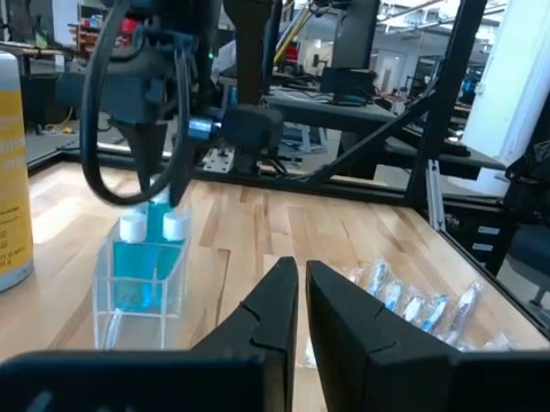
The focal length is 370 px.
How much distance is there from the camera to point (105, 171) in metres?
0.705

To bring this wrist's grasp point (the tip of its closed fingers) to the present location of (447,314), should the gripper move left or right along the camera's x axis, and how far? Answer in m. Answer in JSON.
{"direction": "right", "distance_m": 0.187}

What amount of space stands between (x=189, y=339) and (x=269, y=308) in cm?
28.3

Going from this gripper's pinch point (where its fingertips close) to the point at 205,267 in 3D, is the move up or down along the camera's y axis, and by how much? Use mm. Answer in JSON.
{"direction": "down", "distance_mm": 54}

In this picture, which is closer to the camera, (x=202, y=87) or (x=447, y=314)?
(x=202, y=87)

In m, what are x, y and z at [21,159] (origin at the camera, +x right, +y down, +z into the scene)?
(-0.231, -0.042, 0.331)

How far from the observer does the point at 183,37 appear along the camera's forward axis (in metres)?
0.268

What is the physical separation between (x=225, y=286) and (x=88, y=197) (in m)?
0.310

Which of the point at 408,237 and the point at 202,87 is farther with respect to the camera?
the point at 408,237

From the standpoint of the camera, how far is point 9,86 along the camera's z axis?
11.96 inches

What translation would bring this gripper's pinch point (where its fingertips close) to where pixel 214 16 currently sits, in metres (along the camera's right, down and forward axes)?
(-0.055, -0.167, 0.176)

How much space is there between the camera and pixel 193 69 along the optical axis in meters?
0.277

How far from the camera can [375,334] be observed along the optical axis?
0.063m

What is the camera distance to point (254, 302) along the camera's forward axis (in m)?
0.076

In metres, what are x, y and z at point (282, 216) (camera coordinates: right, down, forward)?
(0.012, 0.018, 0.626)

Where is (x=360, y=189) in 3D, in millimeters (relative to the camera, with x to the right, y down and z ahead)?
(179, -35, 787)

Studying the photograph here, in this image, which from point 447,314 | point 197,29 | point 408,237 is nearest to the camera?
point 197,29

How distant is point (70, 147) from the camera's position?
76.0 centimetres

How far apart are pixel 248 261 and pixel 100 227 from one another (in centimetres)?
20.8

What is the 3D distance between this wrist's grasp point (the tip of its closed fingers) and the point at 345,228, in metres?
0.526

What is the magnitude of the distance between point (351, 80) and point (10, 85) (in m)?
1.153

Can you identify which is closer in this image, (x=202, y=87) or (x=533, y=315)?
(x=202, y=87)

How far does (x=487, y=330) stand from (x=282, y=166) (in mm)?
512

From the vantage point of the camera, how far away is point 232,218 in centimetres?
59.5

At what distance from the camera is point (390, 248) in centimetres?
57.0

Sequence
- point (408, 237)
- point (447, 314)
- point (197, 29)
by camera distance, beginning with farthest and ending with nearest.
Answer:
point (408, 237) → point (447, 314) → point (197, 29)

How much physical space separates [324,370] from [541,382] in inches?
2.20
